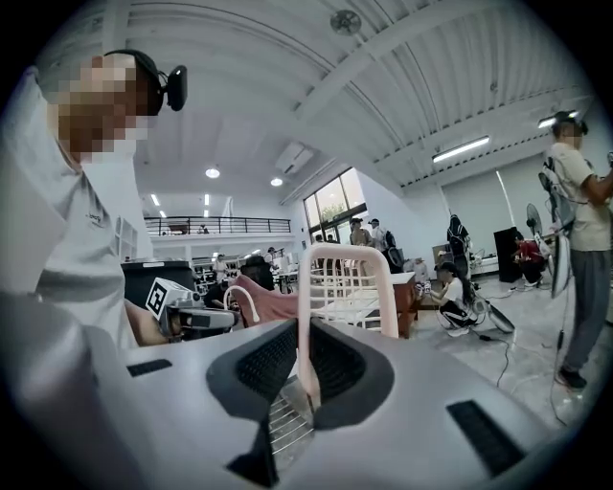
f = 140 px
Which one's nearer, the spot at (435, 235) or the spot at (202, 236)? The spot at (435, 235)
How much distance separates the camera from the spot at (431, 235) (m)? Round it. 3.2 m
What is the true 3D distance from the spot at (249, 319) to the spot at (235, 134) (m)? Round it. 5.4 m
